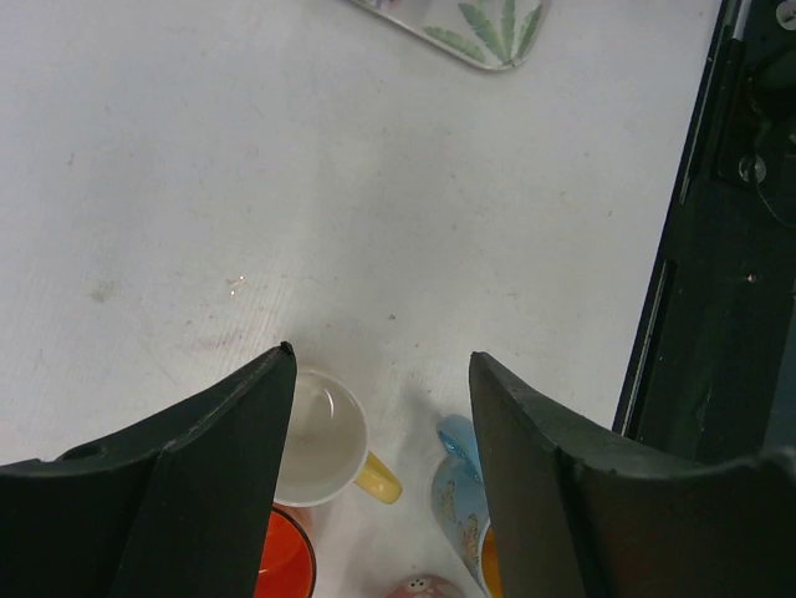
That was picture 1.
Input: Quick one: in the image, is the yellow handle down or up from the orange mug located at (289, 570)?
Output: up
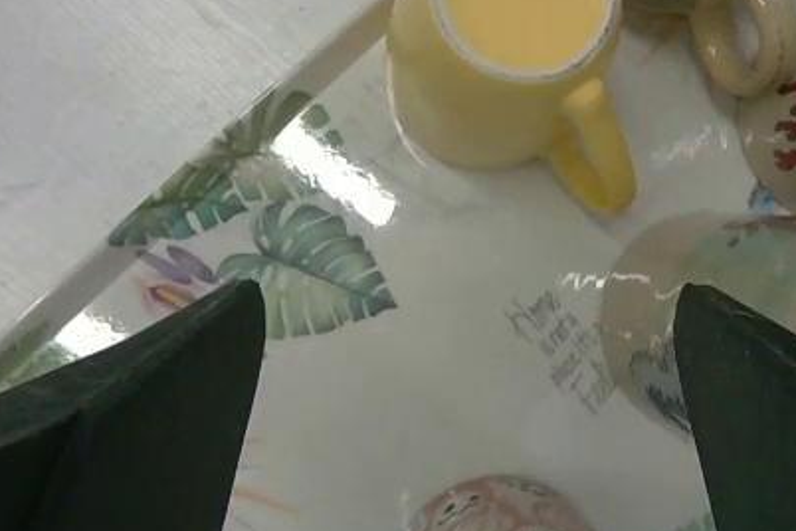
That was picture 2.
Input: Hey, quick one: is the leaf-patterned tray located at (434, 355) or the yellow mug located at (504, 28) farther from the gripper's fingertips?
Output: leaf-patterned tray
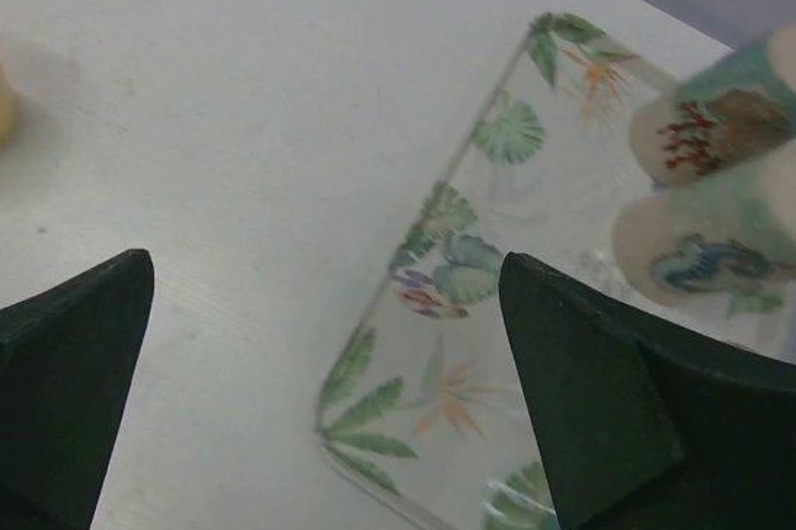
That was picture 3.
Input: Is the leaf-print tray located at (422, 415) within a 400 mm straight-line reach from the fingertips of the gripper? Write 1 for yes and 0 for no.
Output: 1
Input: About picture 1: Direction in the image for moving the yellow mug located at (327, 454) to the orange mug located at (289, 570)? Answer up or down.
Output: down
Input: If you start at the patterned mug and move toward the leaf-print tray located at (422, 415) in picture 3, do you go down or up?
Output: down
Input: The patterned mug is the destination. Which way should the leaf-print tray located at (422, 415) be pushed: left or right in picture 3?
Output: right
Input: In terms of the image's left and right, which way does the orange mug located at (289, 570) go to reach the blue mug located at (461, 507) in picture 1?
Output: right
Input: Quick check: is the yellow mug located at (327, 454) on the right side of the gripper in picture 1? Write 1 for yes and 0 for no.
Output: 0
